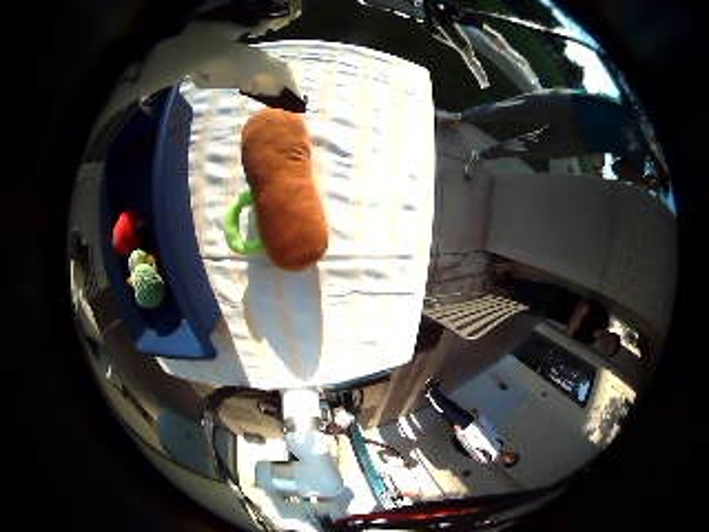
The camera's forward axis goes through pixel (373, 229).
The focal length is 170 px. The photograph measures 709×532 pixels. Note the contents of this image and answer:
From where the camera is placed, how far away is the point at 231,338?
22.4 cm

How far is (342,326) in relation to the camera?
0.295 meters

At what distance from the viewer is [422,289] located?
34.1 centimetres

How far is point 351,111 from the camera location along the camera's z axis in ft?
0.728

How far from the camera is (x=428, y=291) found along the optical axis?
136.8cm

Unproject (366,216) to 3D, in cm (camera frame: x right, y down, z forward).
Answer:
(-0.5, -4.7, 26.8)

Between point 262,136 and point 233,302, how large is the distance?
0.252 metres

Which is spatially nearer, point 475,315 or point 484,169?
point 475,315

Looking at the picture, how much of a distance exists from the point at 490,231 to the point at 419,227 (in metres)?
1.626

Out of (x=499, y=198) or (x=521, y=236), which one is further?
(x=499, y=198)

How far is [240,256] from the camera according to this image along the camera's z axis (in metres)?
0.212

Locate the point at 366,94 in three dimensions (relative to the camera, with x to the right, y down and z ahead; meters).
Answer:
(-0.005, -0.257, 0.221)

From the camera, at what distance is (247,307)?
228mm

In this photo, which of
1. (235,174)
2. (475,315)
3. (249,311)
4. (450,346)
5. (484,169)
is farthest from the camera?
(450,346)

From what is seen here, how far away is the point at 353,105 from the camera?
220 mm

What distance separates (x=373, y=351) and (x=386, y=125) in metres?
0.450

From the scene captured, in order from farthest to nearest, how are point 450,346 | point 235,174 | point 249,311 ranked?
point 450,346
point 249,311
point 235,174

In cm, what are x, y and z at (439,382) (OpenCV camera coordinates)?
(106.7, 208.8, 195.4)

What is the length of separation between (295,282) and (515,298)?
2.062 meters

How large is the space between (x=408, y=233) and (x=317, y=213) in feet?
0.583

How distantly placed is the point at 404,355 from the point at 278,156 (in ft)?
1.553

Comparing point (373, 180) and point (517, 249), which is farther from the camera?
point (517, 249)

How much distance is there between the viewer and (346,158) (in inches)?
9.35
